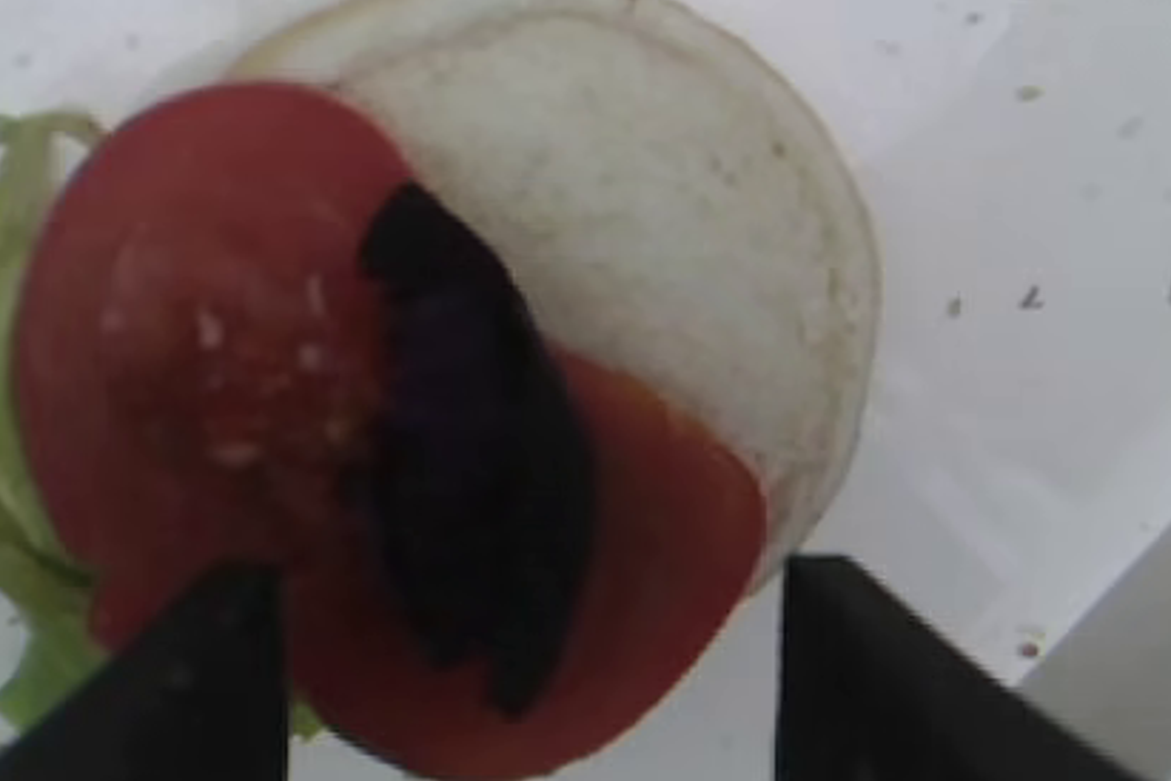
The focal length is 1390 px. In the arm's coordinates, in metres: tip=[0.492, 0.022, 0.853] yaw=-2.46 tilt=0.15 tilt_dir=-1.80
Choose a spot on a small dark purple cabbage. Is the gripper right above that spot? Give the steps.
Small dark purple cabbage: at (480, 457)
Where the gripper would land: (509, 561)
Gap right in the picture ~ -0.003 m
Gap up in the picture ~ 0.011 m
Picture right, in the arm's axes = (cos(yaw), sin(yaw)) = (cos(-2.46), sin(-2.46)) = (-0.777, -0.630)
Picture up, in the arm's axes = (-sin(yaw), cos(yaw)) = (0.630, -0.777)
Move = gap right * picture right + gap up * picture up = -0.003 * (-0.777, -0.630) + 0.011 * (0.630, -0.777) = (0.009, -0.007) m
Target = tip + move = (0.492, 0.022) + (0.009, -0.007) = (0.501, 0.015) m
Length of the move = sqrt(0.009**2 + (-0.007)**2) = 0.011 m
Lined up (within 0.02 m)? 0.011 < 0.02, so yes
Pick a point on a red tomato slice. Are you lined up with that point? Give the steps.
Red tomato slice: at (198, 374)
Where the gripper would land: (509, 561)
Gap right in the picture ~ -0.031 m
Gap up in the picture ~ 0.017 m
Picture right, in the arm's axes = (cos(yaw), sin(yaw)) = (cos(-2.46), sin(-2.46)) = (-0.777, -0.630)
Picture up, in the arm's axes = (-sin(yaw), cos(yaw)) = (0.630, -0.777)
Move = gap right * picture right + gap up * picture up = -0.031 * (-0.777, -0.630) + 0.017 * (0.630, -0.777) = (0.035, 0.006) m
Target = tip + move = (0.492, 0.022) + (0.035, 0.006) = (0.527, 0.028) m
Length of the move = sqrt(0.035**2 + 0.006**2) = 0.036 m
Lined up (within 0.02 m)? 0.036 >= 0.02, so no
